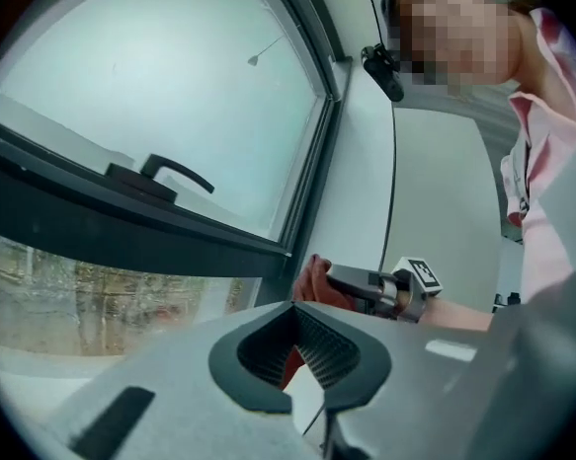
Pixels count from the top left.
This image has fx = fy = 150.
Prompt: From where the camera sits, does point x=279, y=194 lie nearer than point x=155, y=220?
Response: No

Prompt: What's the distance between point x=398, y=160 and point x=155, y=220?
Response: 27.9 inches

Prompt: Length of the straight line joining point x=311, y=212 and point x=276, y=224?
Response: 5.2 inches

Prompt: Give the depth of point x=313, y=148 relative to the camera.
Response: 21.0 inches

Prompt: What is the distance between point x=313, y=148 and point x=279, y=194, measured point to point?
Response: 9.2 inches

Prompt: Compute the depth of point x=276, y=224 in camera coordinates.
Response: 19.9 inches

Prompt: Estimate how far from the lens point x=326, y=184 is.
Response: 22.2 inches

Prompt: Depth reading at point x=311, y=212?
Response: 20.5 inches

